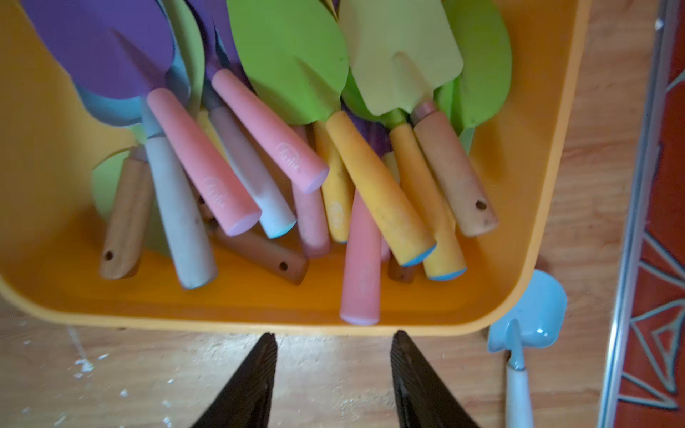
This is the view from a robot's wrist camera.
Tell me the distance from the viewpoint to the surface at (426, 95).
~6.5 in
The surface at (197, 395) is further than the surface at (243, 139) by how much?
~2.7 in
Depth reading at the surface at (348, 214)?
~7.4 in
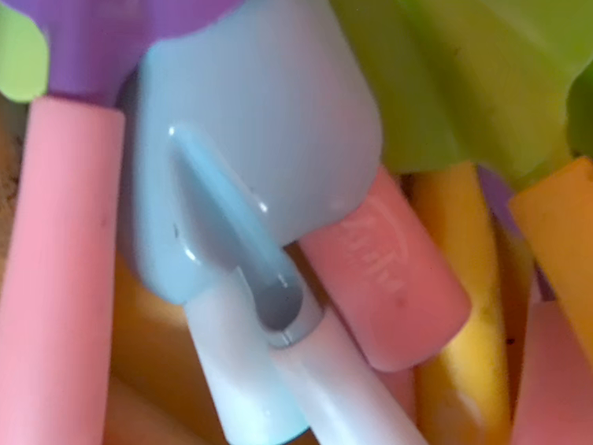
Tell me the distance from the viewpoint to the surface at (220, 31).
~3.6 in
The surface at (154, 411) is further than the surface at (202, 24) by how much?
~1.7 in
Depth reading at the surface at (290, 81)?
~3.7 in
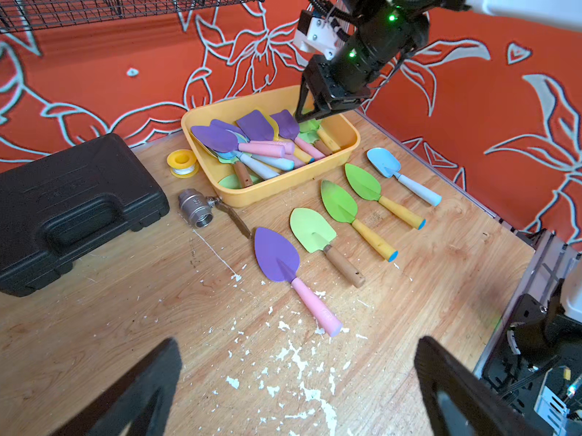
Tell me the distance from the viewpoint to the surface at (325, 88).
~13.9 in
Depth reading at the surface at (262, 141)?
~21.5 in
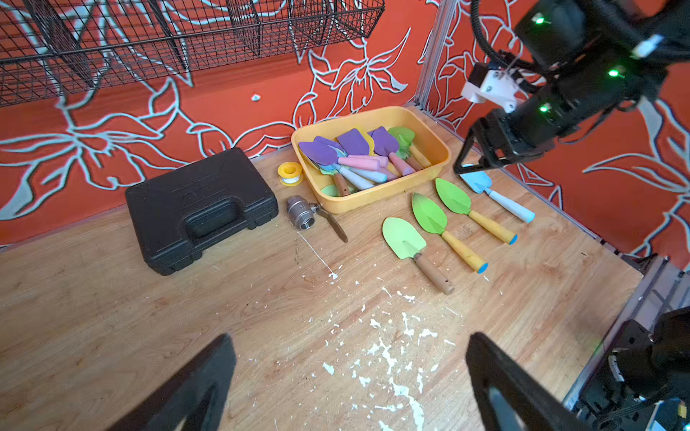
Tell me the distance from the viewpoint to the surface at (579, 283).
~18.9 in
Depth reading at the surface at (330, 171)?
~23.1 in
